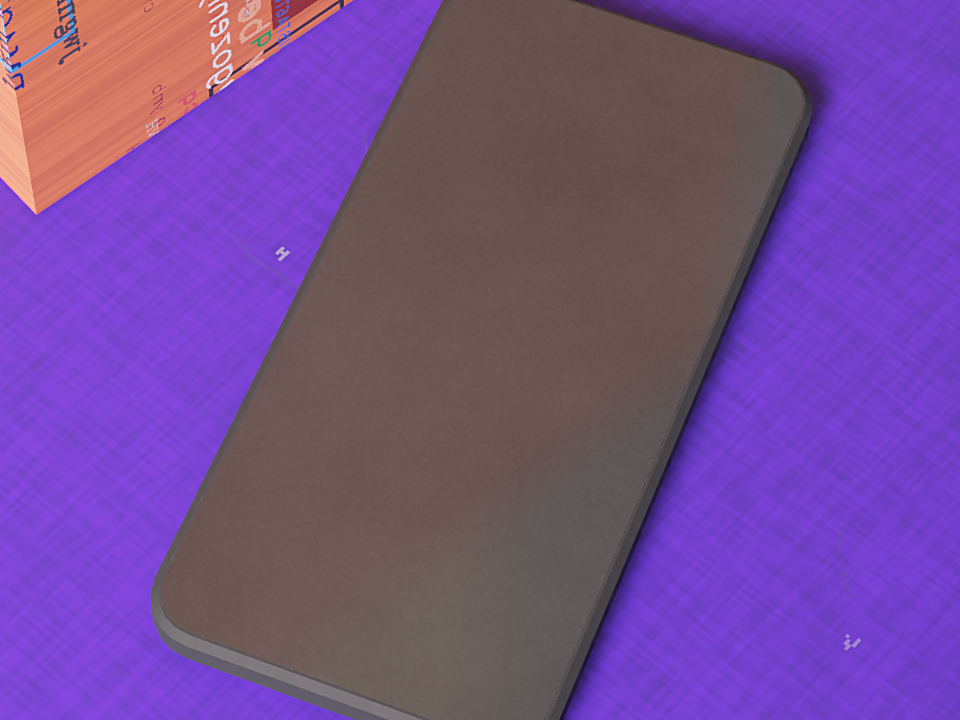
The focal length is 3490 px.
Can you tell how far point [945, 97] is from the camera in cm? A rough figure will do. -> around 68 cm
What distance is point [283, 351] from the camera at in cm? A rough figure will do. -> around 64 cm
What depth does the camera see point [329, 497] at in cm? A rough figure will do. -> around 62 cm
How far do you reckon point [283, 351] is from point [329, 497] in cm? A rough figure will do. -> around 3 cm
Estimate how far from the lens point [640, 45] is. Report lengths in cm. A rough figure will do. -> around 67 cm
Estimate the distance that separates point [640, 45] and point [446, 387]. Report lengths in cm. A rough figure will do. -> around 9 cm
